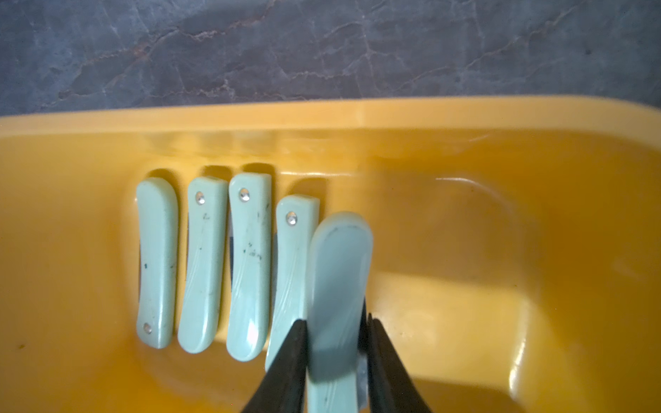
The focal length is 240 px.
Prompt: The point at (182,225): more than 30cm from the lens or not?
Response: no

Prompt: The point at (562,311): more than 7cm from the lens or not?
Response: yes

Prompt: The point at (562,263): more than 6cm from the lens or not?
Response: yes

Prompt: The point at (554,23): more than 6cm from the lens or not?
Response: yes

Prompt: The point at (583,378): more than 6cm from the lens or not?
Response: yes

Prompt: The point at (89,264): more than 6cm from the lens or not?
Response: yes

